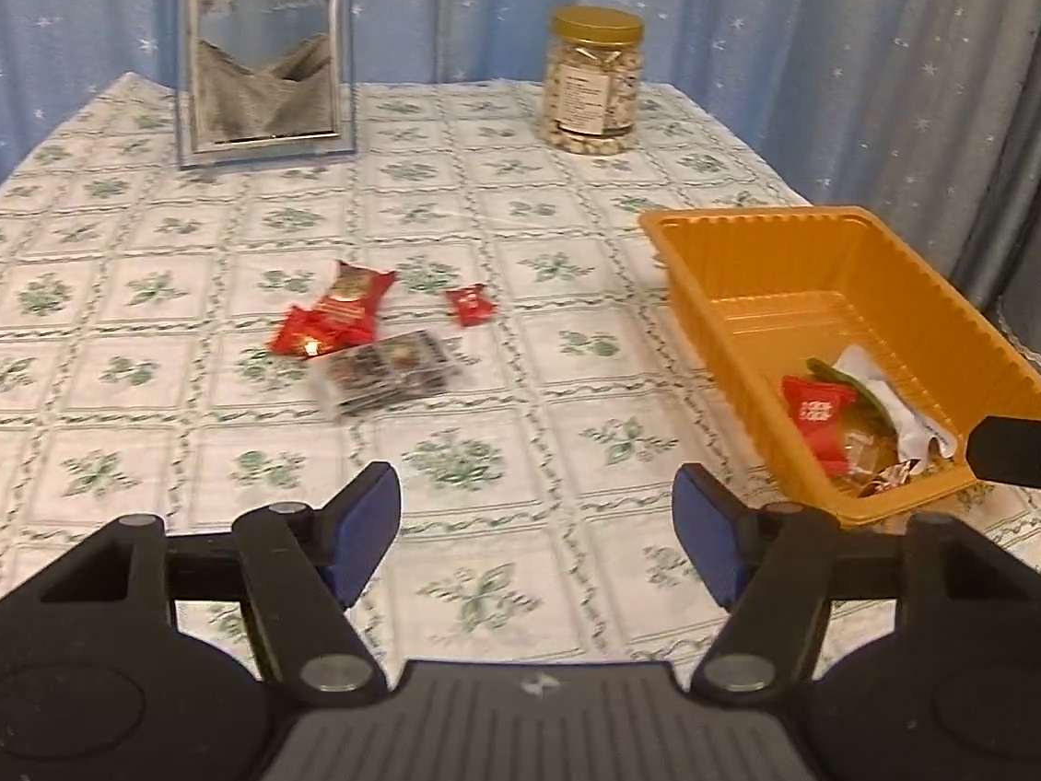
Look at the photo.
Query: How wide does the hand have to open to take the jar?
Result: 9.5 centimeters, roughly.
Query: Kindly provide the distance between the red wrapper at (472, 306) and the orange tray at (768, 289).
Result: About 22.9 centimeters.
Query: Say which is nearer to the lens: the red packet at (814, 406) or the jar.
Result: The red packet, by the look of it.
